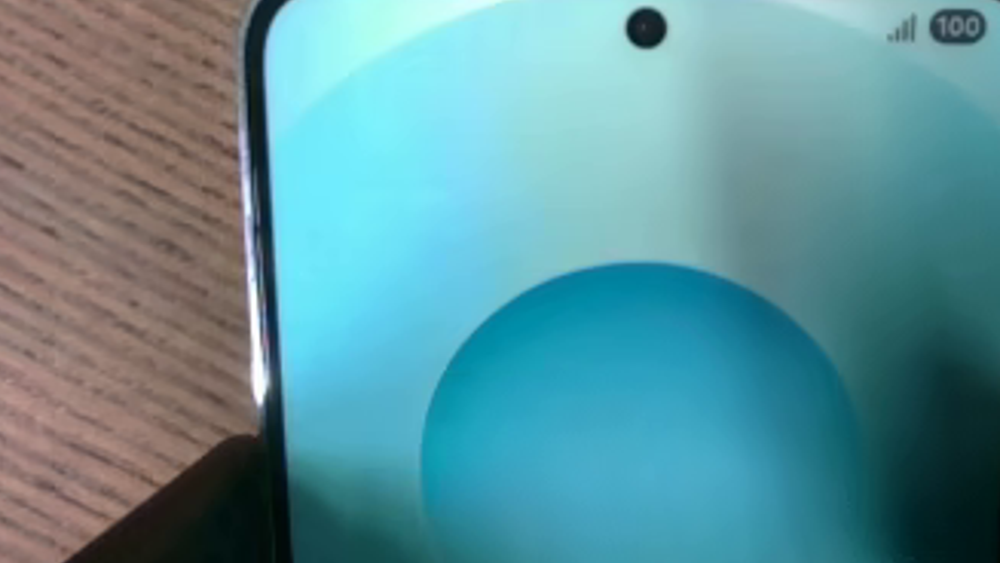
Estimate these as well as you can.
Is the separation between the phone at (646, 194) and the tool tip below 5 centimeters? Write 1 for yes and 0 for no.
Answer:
1
